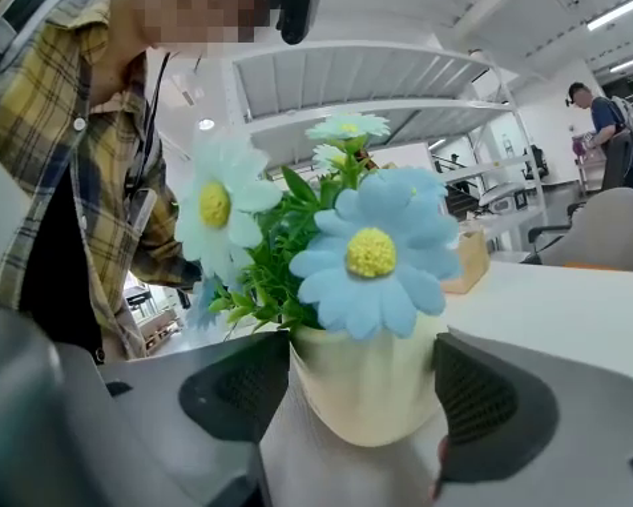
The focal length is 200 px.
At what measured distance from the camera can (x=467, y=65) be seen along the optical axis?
0.897 meters

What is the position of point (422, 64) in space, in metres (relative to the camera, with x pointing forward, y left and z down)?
(0.931, -0.677, -1.323)

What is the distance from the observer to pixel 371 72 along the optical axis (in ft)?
3.322

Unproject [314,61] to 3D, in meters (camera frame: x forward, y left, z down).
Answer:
(0.852, 0.059, -1.050)

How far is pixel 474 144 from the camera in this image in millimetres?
1428

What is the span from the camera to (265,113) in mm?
1272

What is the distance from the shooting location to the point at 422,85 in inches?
47.57

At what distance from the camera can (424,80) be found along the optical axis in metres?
1.135

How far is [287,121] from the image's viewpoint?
2.449ft

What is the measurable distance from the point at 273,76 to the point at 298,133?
447 mm

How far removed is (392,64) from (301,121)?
2.911ft

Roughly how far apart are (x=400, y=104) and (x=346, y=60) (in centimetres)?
46.3

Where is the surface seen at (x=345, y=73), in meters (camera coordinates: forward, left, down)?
(1.002, -0.135, -1.144)

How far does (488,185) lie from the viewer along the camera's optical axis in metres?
1.479

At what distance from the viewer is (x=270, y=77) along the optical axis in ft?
2.998

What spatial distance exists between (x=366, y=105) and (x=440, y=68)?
3.248 feet
